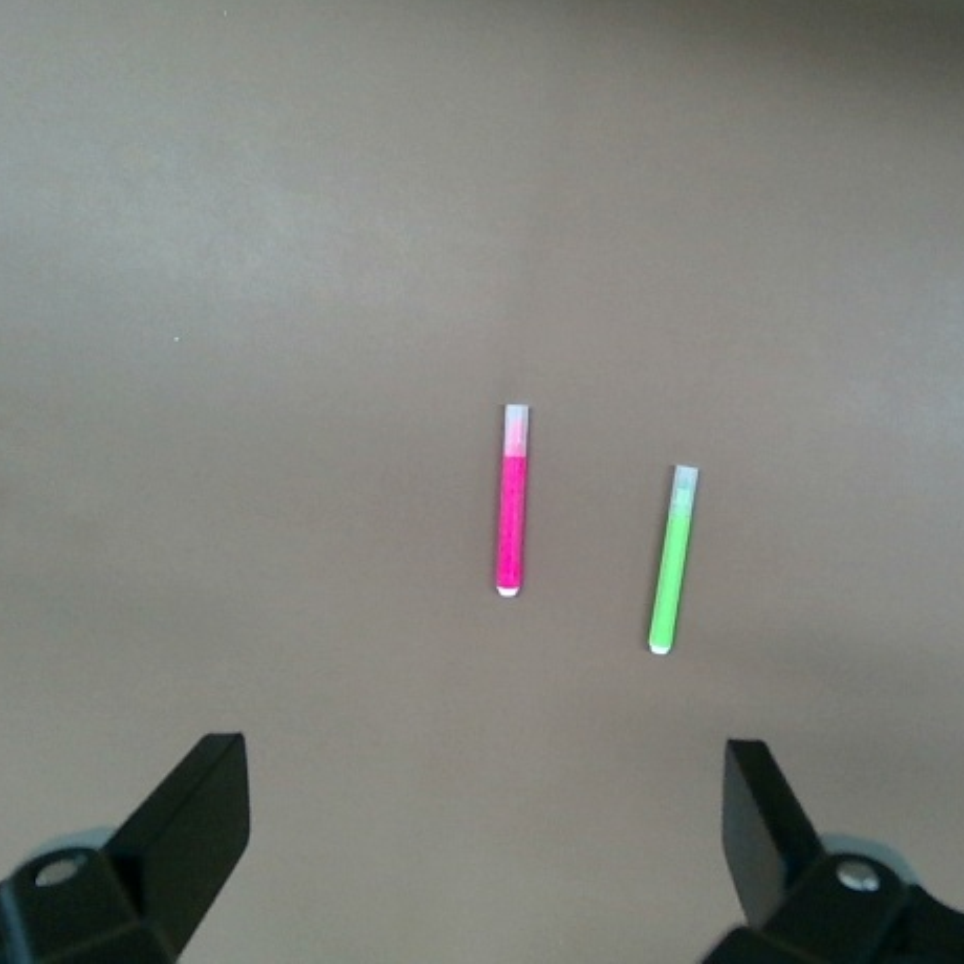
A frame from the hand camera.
Query: Which way, right or left in the camera view, would the green pen seen at (684, 476) need to slide to close the horizontal gap with the magenta-pink pen seen at (516, 413)?
Result: Left
Query: A speaker who always confuses left and right asks for 'the right one' of the magenta-pink pen seen at (516, 413) and the green pen seen at (684, 476) in this picture. Which do they actually want, the magenta-pink pen seen at (516, 413) or the green pen seen at (684, 476)?
Result: The magenta-pink pen
